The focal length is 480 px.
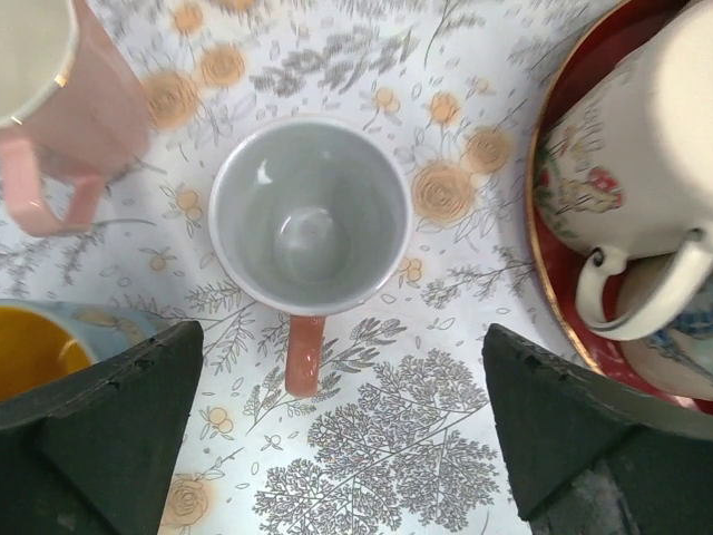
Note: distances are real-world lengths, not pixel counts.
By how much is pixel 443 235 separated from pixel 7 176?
0.224m

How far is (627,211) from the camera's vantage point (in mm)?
228

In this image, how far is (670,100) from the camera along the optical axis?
0.635ft

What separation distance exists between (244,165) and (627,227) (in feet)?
0.611

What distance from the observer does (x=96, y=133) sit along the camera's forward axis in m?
0.221

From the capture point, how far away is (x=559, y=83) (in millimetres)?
292

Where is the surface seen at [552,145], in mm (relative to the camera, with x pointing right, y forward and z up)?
(112, 277, 70)

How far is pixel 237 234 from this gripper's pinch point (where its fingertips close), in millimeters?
71

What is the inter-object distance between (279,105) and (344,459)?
22.0 centimetres

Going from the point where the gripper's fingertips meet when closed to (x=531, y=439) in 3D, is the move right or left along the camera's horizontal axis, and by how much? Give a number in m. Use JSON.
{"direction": "right", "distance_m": 0.045}

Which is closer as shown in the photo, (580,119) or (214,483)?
(580,119)

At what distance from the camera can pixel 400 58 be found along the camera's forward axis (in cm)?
30.9

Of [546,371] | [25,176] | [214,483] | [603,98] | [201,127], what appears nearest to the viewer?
[546,371]

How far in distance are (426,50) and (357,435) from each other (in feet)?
0.803

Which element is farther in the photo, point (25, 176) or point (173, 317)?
point (173, 317)

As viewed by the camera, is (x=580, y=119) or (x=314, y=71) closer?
(x=580, y=119)

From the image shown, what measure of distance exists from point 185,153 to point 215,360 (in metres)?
0.128

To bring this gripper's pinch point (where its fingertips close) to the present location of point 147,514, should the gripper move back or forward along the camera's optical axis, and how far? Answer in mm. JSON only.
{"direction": "back", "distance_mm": 42}

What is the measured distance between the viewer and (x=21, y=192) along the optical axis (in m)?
0.187

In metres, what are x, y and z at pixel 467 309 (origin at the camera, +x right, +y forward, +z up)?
(0.068, 0.294, -0.026)

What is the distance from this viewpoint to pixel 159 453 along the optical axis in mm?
115

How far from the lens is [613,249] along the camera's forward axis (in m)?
0.264

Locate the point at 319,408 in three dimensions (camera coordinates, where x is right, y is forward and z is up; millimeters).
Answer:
(-22, 282, -83)

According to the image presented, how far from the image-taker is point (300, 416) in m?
0.281

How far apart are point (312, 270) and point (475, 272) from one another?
10.0 centimetres

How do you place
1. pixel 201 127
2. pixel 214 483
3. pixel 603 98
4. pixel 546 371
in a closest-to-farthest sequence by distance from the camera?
pixel 546 371, pixel 603 98, pixel 214 483, pixel 201 127

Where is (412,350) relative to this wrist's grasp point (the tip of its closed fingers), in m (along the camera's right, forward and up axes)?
(0.039, 0.141, -0.030)
